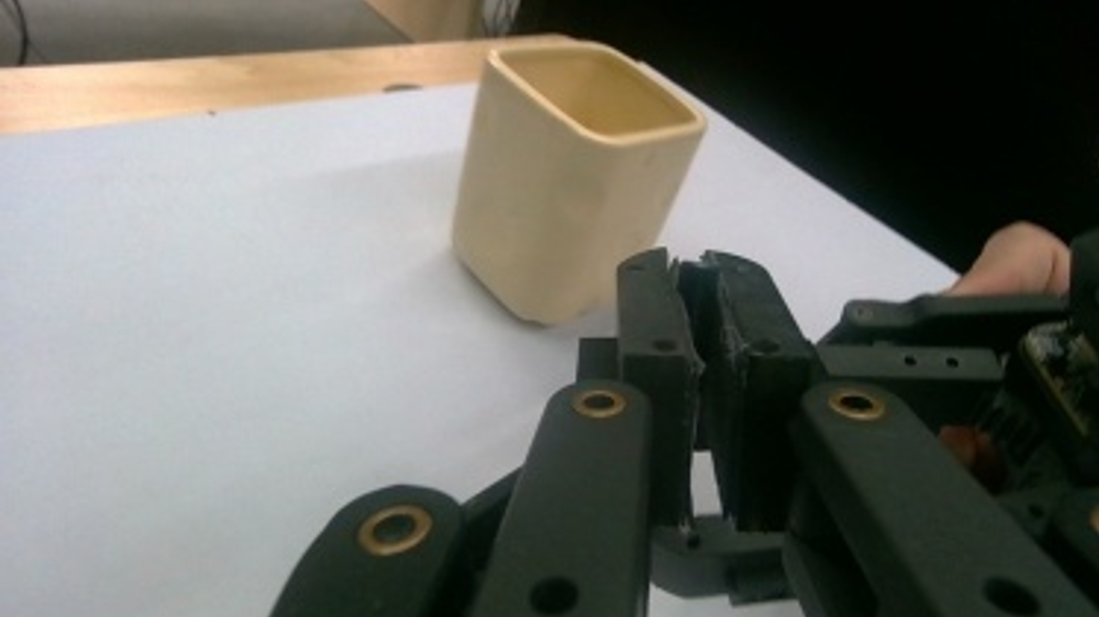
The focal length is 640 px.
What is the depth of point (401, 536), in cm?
6.1
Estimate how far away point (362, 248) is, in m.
0.321
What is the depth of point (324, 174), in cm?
35.4
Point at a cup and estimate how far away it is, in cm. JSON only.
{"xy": [586, 133], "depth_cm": 24.6}
